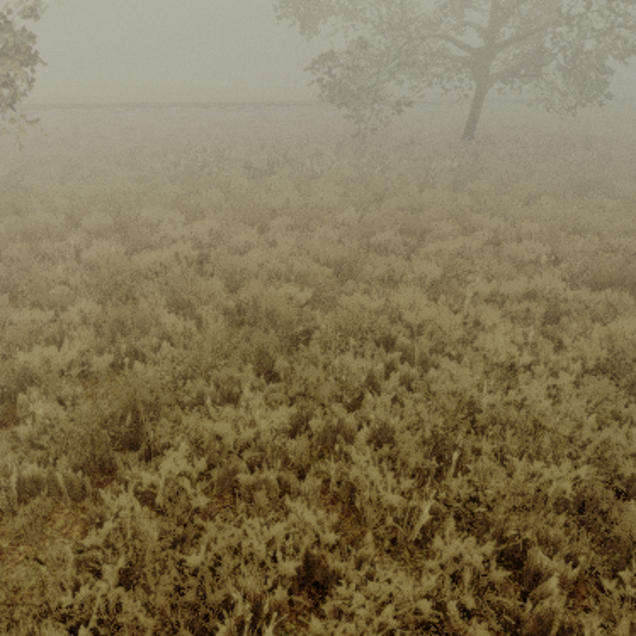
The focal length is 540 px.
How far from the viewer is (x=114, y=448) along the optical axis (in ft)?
16.3

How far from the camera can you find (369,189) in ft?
46.3

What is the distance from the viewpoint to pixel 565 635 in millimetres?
3727

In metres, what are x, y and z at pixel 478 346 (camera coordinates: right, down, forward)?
(1.82, 0.32, 6.75)

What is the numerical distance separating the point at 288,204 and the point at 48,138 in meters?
13.2

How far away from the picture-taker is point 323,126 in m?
26.0

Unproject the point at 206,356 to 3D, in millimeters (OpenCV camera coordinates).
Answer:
(-1212, 405, 5693)

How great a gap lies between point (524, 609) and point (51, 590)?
3091 millimetres

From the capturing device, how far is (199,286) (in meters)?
7.28

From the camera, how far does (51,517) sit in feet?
13.6

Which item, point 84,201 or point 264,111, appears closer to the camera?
point 84,201

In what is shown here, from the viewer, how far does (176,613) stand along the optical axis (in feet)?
10.6

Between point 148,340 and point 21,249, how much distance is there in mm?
3929

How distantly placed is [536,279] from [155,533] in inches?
257

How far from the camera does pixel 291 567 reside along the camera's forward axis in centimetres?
342

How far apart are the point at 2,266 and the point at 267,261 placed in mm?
4226

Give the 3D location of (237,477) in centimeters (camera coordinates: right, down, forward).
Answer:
(-72, 137, 465)

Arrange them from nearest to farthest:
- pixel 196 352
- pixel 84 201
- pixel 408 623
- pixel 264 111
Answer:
pixel 408 623, pixel 196 352, pixel 84 201, pixel 264 111

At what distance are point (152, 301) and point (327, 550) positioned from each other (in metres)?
4.09

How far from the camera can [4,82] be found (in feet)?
34.1

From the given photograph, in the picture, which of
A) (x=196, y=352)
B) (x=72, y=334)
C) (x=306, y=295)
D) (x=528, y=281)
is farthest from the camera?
(x=528, y=281)

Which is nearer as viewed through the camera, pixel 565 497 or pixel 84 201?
pixel 565 497

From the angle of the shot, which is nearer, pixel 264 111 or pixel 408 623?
pixel 408 623
